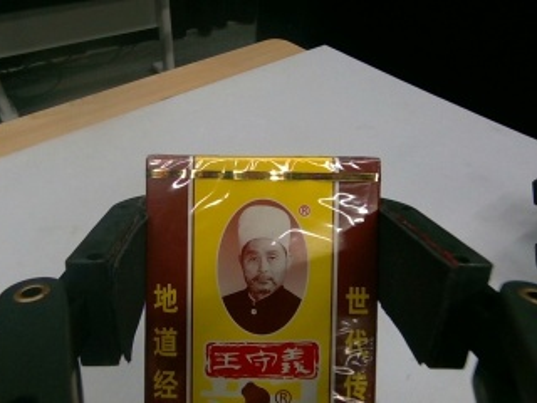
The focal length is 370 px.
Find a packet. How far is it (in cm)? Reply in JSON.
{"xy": [260, 331], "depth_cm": 8.2}
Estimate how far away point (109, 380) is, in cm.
20.1
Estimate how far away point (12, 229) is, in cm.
27.2
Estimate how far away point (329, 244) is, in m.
0.083
